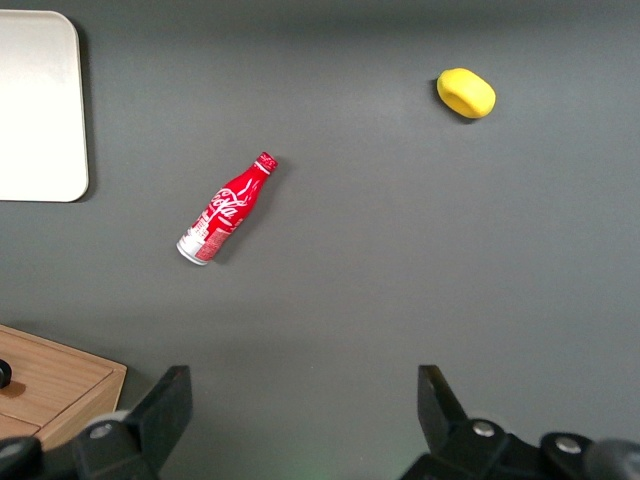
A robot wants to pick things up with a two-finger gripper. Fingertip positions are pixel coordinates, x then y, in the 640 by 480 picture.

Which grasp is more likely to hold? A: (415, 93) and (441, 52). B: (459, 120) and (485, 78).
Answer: B

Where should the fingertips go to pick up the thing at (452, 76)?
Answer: [[450, 115], [478, 73]]

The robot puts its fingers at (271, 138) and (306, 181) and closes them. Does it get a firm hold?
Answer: No

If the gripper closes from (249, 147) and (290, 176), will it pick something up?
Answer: No

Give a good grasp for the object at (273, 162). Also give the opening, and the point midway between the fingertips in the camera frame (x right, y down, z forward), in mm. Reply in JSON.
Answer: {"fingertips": [[212, 191], [250, 223]], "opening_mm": 73, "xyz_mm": [-136, -48, 565]}

